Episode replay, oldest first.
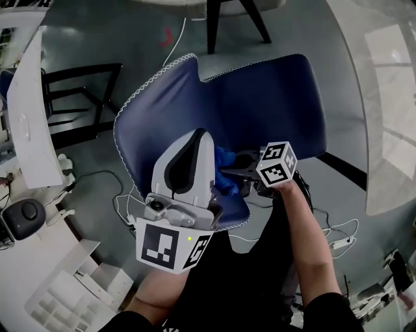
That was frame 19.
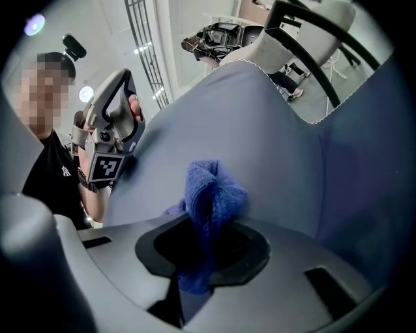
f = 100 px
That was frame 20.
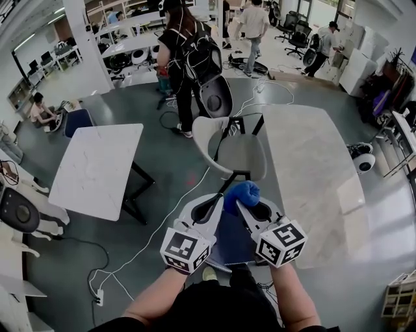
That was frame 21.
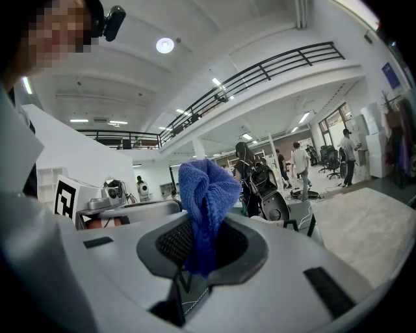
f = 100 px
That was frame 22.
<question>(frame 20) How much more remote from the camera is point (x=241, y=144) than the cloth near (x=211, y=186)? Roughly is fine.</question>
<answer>5 cm.</answer>
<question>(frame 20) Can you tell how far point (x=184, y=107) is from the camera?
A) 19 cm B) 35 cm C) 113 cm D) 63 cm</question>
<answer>A)</answer>
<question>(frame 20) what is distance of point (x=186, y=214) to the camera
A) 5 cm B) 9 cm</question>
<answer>B)</answer>
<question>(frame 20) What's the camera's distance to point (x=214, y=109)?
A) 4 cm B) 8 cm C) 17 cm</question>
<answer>C)</answer>
